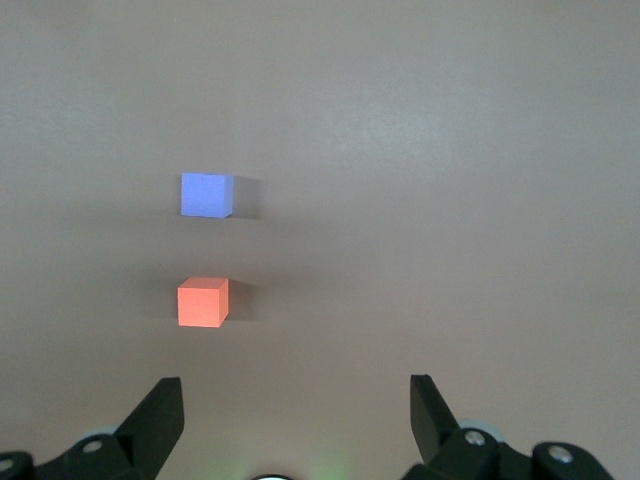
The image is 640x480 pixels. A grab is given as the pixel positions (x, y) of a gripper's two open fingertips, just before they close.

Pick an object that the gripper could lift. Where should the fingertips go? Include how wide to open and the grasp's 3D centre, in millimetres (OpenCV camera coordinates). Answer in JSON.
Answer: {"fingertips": [[202, 166], [217, 221]], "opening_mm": 83, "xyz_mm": [-167, -70, 574]}

